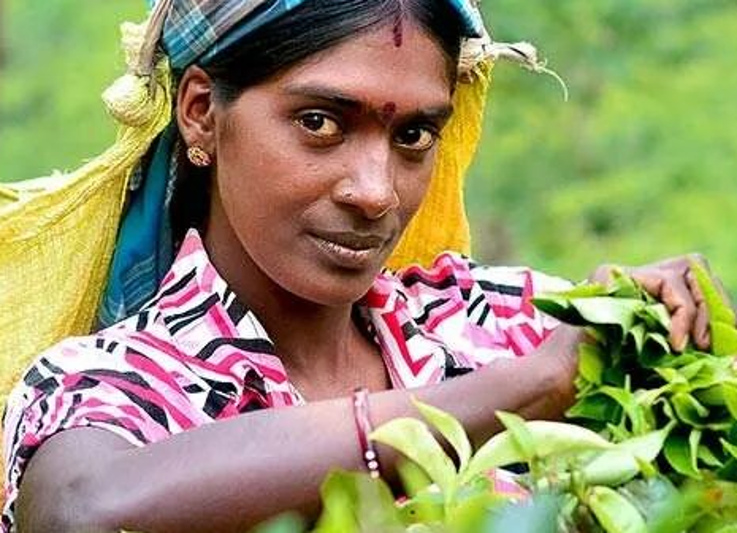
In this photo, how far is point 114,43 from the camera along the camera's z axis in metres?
17.6

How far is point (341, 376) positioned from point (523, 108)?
8862mm

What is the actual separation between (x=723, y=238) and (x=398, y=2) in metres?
9.56

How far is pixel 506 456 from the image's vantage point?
1149mm

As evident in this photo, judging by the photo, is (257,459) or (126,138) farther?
(126,138)

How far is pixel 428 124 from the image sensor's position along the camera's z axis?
5.78ft

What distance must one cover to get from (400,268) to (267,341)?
34 centimetres

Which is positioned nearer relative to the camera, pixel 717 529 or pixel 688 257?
pixel 717 529

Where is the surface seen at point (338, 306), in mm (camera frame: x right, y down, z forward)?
(-28, 38, 1881)

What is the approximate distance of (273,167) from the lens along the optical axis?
67.8 inches

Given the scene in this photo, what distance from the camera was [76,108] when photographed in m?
15.6

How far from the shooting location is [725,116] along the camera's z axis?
50.6 ft

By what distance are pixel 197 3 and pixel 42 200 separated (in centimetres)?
26

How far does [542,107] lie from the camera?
9977mm

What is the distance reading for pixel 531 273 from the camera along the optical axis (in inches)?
81.3

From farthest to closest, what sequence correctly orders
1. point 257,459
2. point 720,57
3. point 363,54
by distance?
point 720,57 > point 363,54 > point 257,459

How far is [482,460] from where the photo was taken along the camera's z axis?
115 centimetres

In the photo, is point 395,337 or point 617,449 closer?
point 617,449

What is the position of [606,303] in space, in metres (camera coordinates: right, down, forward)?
(0.18, 0.03, 1.48)

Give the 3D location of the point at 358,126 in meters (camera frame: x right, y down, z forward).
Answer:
(-0.01, -0.12, 1.71)

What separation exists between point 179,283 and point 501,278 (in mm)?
384

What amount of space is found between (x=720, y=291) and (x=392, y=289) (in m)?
0.52

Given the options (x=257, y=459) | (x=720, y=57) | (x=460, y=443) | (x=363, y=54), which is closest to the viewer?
(x=460, y=443)
